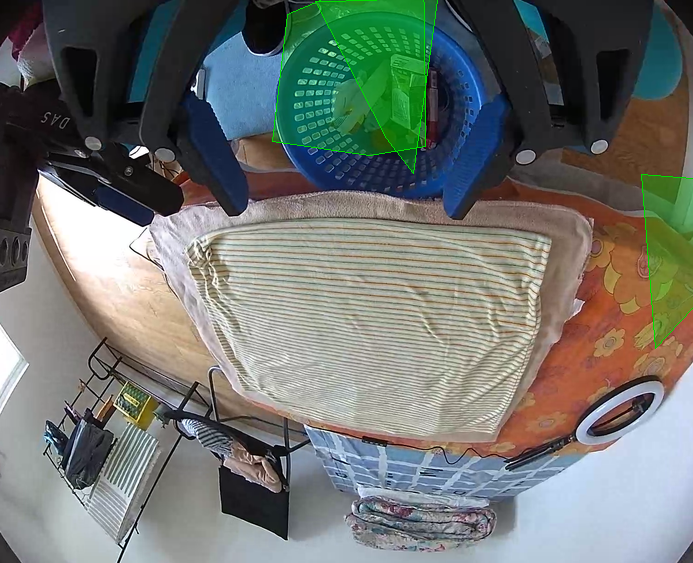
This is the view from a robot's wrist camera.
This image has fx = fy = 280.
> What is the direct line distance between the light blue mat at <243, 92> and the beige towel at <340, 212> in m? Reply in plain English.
It's about 0.460 metres.
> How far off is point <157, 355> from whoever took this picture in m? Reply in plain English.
It's about 1.644 metres away.
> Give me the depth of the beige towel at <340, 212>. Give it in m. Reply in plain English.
Somewhere near 0.301 metres.
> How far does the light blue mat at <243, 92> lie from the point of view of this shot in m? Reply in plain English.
I'd estimate 0.501 metres.
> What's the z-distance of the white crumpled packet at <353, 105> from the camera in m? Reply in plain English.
It's roughly 0.405 metres from the lens.
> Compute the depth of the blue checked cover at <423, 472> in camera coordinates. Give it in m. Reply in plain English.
Looks like 0.817 metres.
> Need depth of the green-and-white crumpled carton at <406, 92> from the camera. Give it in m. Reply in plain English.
It's roughly 0.369 metres from the lens.
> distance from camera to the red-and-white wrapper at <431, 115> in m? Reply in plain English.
It's roughly 0.393 metres from the lens.
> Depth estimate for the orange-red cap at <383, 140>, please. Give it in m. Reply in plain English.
Estimated at 0.486 metres.
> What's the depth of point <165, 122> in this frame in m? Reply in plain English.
Looks like 0.054 metres.
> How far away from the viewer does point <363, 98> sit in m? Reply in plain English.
Roughly 0.406 metres from the viewpoint.
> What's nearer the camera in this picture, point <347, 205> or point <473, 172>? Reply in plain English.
Going with point <473, 172>.
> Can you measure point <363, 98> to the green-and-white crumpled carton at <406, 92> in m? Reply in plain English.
Straight line: 0.077 metres.
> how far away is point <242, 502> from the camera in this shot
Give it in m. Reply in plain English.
Around 1.305 metres.
